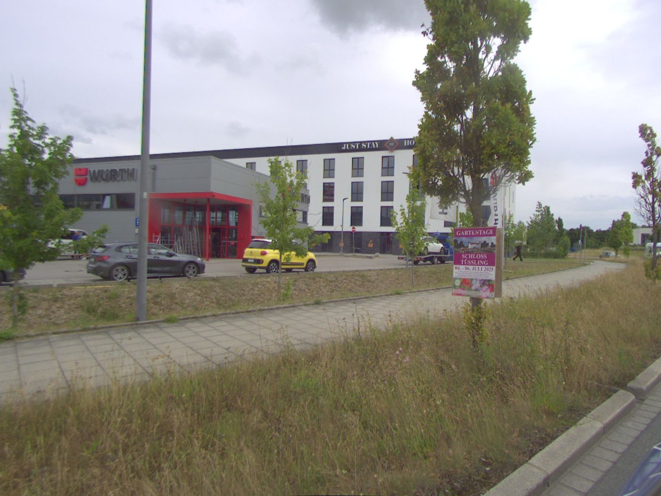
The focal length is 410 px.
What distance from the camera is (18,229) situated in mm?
8977

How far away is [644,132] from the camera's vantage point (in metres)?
14.3

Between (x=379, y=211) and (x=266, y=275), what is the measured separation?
36.5 m

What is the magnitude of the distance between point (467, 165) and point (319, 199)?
51.0 metres

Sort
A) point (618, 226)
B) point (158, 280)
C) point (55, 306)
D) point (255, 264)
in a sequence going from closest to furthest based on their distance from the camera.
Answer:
point (55, 306) < point (158, 280) < point (255, 264) < point (618, 226)

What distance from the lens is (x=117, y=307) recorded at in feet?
42.3

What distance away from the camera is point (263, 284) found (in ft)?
56.3

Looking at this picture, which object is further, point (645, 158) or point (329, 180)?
point (329, 180)

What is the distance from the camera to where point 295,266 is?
2034 cm

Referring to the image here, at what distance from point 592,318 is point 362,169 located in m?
48.4

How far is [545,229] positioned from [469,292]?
47728mm

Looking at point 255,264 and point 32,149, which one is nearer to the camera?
point 32,149

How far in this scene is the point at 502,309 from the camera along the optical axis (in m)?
7.72

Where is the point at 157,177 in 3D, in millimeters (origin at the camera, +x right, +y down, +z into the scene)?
(-12028, -4735, 28637)

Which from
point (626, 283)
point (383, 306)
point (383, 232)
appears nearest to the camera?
point (383, 306)

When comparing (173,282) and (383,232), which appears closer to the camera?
(173,282)

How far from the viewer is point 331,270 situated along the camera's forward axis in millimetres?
21622

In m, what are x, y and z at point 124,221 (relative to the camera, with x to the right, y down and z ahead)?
(-14.72, -1.82, 29.62)

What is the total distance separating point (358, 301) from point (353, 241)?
4593 cm

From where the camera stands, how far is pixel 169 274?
1619cm

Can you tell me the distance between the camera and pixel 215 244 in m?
33.2

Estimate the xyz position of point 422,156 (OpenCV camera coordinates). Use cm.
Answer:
(128, -123, 568)

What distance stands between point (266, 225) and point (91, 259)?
6.63 m
